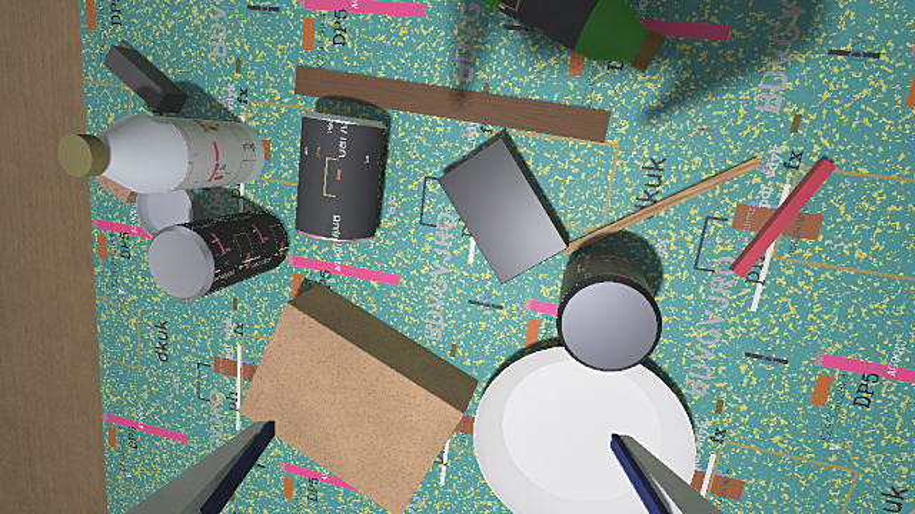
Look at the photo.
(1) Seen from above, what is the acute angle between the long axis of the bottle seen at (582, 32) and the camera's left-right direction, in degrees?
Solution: 29°
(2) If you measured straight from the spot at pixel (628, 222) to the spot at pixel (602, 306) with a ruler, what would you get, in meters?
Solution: 0.115 m
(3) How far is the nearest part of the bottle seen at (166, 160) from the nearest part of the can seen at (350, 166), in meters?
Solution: 0.067 m
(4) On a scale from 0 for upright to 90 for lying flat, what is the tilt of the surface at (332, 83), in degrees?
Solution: 90°
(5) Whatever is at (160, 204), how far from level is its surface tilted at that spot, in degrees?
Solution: 0°
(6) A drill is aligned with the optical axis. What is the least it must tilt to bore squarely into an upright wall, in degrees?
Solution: 72°
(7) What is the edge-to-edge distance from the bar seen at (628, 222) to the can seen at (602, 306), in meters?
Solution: 0.005 m
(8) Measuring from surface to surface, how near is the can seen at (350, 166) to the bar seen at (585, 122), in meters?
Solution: 0.013 m
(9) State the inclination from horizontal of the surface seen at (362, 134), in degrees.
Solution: 50°
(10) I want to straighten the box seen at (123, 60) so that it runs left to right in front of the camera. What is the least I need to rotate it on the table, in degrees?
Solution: 39°
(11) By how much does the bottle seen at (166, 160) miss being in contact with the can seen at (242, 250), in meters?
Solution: 0.029 m
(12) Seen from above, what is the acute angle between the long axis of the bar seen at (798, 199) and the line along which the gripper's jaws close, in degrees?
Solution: 62°
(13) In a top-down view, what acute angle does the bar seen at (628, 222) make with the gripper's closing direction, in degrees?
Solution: 31°
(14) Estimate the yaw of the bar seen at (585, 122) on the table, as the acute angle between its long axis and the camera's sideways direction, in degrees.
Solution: 9°
